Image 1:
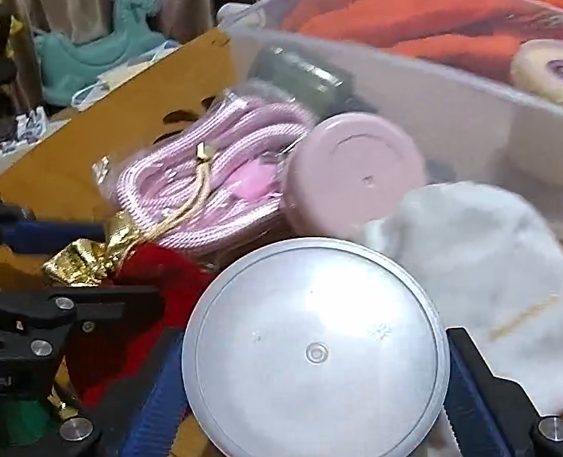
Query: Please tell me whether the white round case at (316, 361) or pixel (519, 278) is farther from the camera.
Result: pixel (519, 278)
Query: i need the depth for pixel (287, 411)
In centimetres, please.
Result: 9.2 cm
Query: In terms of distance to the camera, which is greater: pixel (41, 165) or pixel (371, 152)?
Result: pixel (41, 165)
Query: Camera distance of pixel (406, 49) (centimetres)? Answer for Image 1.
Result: 34.3 cm
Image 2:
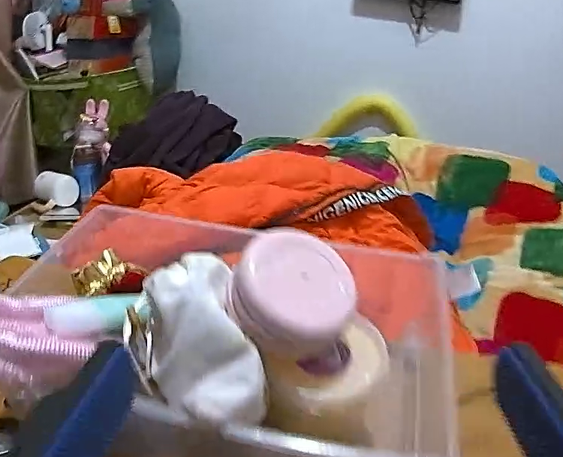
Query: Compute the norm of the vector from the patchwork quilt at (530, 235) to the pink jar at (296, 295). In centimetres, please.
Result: 65.3 cm
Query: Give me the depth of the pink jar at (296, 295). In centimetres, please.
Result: 20.8 cm
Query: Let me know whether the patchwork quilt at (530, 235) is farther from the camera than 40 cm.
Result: yes
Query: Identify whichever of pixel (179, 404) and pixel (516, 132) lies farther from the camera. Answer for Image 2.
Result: pixel (516, 132)
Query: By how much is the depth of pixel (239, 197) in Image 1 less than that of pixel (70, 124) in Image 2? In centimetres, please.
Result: 149.7 cm
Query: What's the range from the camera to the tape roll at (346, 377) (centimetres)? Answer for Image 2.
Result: 21.7 cm
